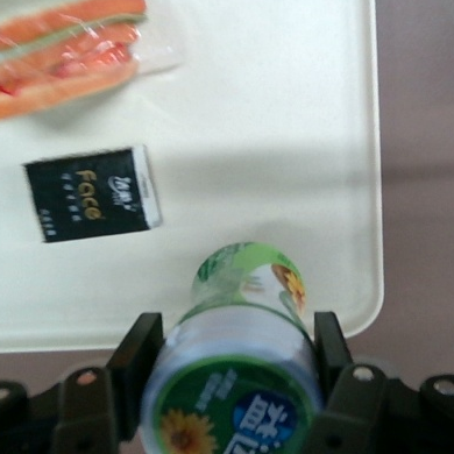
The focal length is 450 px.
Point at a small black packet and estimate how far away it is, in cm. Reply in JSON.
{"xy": [92, 193], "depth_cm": 28.1}
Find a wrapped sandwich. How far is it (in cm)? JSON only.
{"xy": [44, 48], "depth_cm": 22.9}
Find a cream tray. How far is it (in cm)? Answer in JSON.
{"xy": [276, 48], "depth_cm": 28.3}
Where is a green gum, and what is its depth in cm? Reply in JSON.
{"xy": [235, 350], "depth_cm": 11.9}
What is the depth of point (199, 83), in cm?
29.1
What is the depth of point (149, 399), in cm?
12.0
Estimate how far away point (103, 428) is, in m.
0.082
